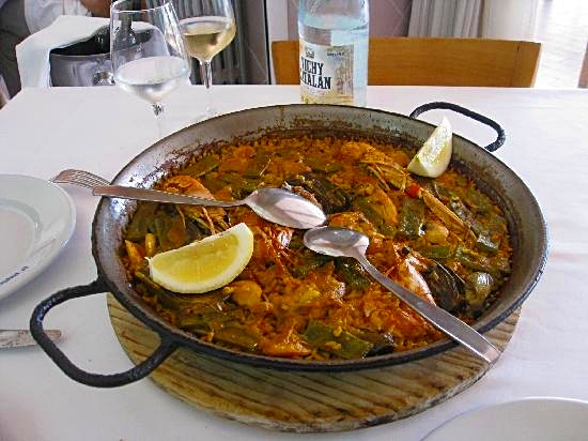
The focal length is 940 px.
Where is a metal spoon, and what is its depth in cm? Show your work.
Position in the image: (257, 200)
Opposite edges: (92, 189), (323, 213)
Span in pixels = sqrt((323 - 92)^2 + (213 - 189)^2) = 232 px
True span ≈ 22.4 cm
Distance from the camera = focal length * true span / span in pixels = 940 * 22.4 / 232 = 90.8 cm
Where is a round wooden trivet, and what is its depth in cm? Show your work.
Position in the image: (306, 388)
Opposite edges: (129, 355), (498, 362)
Span in pixels = sqrt((498 - 129)^2 + (362 - 355)^2) = 369 px
True span ≈ 30.3 cm
Distance from the camera = focal length * true span / span in pixels = 940 * 30.3 / 369 = 77.2 cm
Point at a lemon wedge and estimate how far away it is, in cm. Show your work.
Position in the image: (204, 261)
Opposite edges: (153, 279), (252, 244)
Span in pixels = sqrt((252 - 153)^2 + (279 - 244)^2) = 105 px
True span ≈ 9.3 cm
Distance from the camera = focal length * true span / span in pixels = 940 * 9.3 / 105 = 83.3 cm
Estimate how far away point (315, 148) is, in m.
1.034
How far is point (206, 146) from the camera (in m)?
1.015
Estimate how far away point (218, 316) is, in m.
0.810
